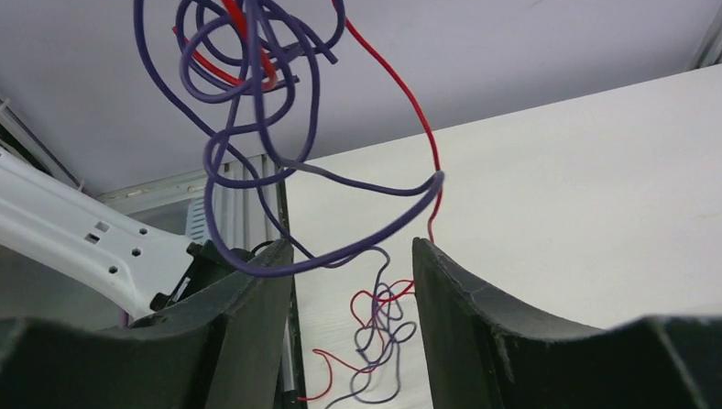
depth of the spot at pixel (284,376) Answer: 38.5 cm
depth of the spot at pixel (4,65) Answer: 44.7 cm
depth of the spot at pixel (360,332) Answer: 40.5 cm
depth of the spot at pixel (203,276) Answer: 29.5 cm
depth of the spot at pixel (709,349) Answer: 3.3 cm
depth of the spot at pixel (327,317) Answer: 42.2 cm
